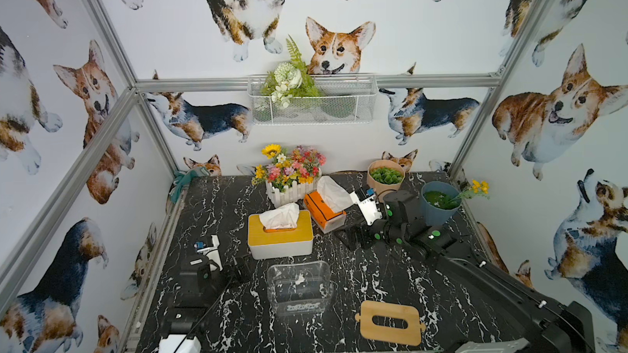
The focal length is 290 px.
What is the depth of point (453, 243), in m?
0.552
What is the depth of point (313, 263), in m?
0.862
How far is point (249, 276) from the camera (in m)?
0.724
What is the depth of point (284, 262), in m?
0.980
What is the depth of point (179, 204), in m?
1.176
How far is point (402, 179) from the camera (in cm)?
106.6
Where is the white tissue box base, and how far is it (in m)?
(280, 250), 0.964 m
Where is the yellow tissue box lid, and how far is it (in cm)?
(304, 230), 96.1 cm
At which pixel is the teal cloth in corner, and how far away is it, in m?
(181, 177), 1.209 m
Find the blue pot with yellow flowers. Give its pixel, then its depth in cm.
(439, 201), 105.1 cm
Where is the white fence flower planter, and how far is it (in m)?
(288, 176), 1.035 m
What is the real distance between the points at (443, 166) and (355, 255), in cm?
61.2
